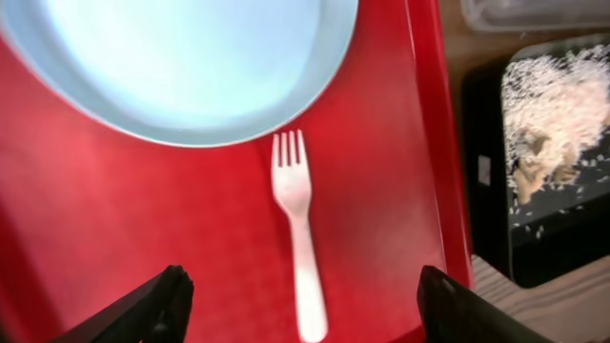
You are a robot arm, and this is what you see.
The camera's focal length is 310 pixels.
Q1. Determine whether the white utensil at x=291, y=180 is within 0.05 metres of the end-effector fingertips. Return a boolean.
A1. False

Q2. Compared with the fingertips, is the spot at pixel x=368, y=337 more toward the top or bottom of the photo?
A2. Bottom.

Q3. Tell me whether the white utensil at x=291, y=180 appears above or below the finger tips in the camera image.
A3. Above.

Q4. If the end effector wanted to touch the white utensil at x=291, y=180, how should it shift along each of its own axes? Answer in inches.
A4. 0.3 inches left, 0.9 inches down and 4.3 inches forward.

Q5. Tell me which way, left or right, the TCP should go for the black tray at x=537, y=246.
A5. Right.

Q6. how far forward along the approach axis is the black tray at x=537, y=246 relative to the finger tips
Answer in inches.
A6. 6.2 inches.

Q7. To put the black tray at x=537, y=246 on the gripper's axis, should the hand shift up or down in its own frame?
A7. Down.

